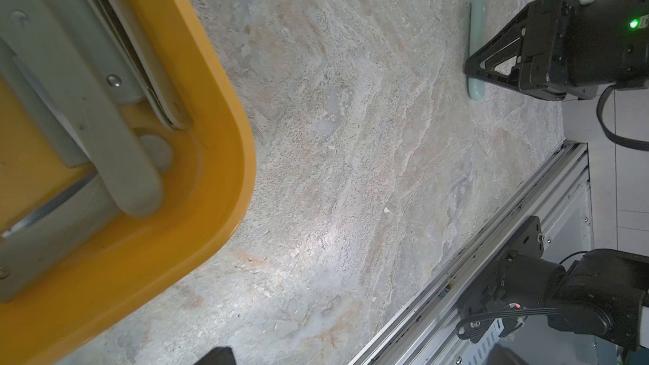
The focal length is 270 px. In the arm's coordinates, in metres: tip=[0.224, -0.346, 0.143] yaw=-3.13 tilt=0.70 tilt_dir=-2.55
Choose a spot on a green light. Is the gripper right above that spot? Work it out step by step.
Green light: pixel (633, 23)
Where the gripper would land: (261, 259)
Error right in the image: about 0.228 m
Error up in the image: about 0.157 m
Image right, in the arm's axes = (cos(yaw), sin(yaw)) = (cos(-3.13), sin(-3.13)) = (-1.000, -0.012)
Image up, in the arm's axes = (-sin(yaw), cos(yaw)) = (0.012, -1.000)
Move = error right * image right + error up * image up = 0.228 * (-1.000, -0.012) + 0.157 * (0.012, -1.000) = (-0.226, -0.160) m
Goal = tip + move = (0.224, -0.346) + (-0.226, -0.160) = (-0.002, -0.506) m
Distance to move = sqrt((-0.226)^2 + (-0.160)^2) = 0.277 m
Lined up (within 0.02 m)? 0.277 >= 0.02, so no
